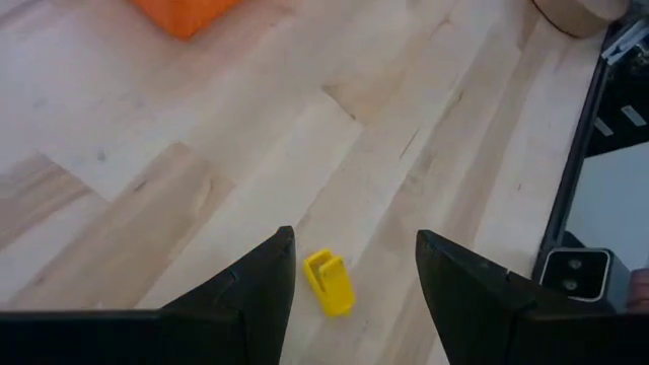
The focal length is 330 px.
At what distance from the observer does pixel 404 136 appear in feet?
0.86

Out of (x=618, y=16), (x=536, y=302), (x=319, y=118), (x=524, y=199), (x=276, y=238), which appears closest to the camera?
(x=536, y=302)

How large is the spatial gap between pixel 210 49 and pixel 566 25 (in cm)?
41.3

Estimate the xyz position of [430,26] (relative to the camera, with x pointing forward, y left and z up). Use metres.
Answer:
(0.305, -0.096, 0.149)

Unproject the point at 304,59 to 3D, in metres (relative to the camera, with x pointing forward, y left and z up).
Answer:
(0.241, 0.017, 0.093)

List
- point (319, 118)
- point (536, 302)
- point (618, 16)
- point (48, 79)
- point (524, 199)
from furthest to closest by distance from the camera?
point (618, 16)
point (524, 199)
point (319, 118)
point (48, 79)
point (536, 302)

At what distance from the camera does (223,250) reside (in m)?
0.19

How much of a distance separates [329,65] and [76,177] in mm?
177

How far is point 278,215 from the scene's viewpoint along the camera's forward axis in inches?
8.09

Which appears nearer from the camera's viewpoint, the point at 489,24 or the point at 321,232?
the point at 321,232

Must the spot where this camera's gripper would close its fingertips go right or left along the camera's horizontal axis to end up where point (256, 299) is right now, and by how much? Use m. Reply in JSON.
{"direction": "left", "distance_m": 0.025}

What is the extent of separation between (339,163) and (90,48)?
0.538 ft

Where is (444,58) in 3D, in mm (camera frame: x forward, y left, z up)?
(303, -109, 118)

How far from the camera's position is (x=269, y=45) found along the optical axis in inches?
9.13

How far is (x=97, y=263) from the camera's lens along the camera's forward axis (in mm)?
164

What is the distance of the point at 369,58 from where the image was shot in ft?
0.87

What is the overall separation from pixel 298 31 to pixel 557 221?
281mm

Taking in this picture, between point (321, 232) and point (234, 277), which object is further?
point (321, 232)

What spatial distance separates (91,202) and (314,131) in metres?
0.14

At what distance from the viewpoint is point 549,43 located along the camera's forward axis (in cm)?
38.4

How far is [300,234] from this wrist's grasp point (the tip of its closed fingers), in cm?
10.3

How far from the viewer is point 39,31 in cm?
17.8

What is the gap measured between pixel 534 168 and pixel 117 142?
1.133ft

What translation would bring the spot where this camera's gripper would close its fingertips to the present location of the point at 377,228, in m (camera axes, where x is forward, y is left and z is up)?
(0.122, -0.025, -0.011)

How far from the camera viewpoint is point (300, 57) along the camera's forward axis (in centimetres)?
24.0

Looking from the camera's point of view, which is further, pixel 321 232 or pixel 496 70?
pixel 496 70

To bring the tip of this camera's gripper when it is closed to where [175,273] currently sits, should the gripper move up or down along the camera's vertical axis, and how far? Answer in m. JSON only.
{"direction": "down", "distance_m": 0.028}
